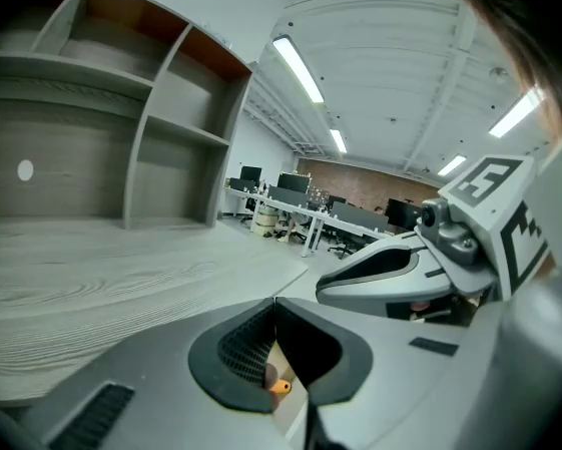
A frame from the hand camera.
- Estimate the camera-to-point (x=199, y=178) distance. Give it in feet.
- 1.6 feet
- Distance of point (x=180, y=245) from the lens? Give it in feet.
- 1.0 feet
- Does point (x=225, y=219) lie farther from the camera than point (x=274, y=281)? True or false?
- True
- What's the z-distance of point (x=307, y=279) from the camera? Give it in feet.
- 5.9 feet
